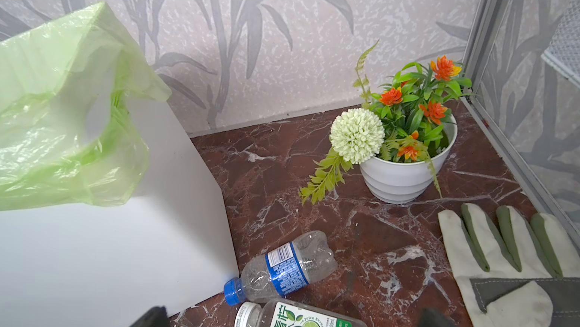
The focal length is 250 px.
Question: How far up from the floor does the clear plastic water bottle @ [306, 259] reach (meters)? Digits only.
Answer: 0.056

